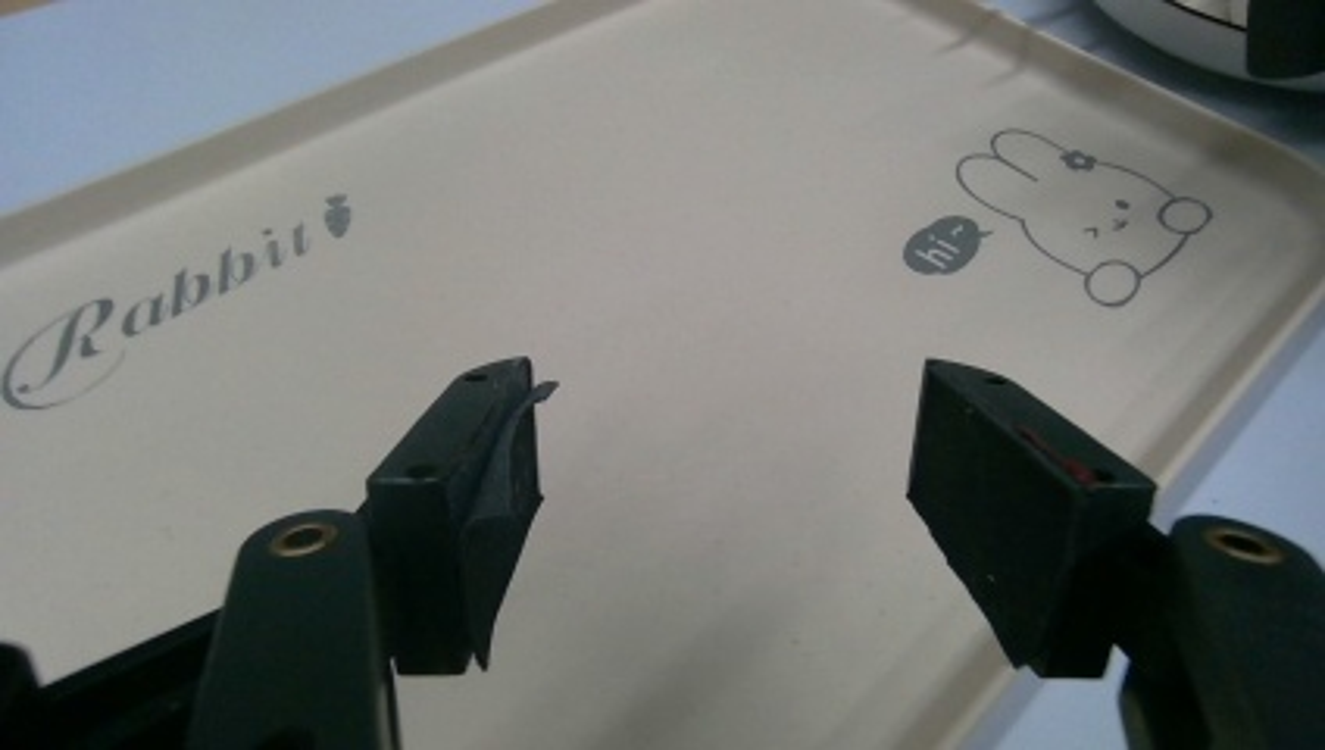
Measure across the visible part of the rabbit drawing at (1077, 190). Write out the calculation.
Actual size ≈ 8.7 cm
Edges: (1006, 130), (1164, 263)
Size in pixels = sqrt((1164 - 1006)^2 + (263 - 130)^2) = 207 px
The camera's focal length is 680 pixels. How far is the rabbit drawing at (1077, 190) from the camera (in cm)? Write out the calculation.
Distance from the camera = focal length * actual size / size in pixels = 680 * 8.7 / 207 = 28.6 cm
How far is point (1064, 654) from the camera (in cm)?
7.6
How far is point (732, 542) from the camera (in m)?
0.207
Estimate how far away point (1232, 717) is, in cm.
5.1
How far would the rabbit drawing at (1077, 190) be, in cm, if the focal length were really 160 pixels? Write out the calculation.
Distance from the camera = focal length * actual size / size in pixels = 160 * 8.7 / 207 = 6.7 cm
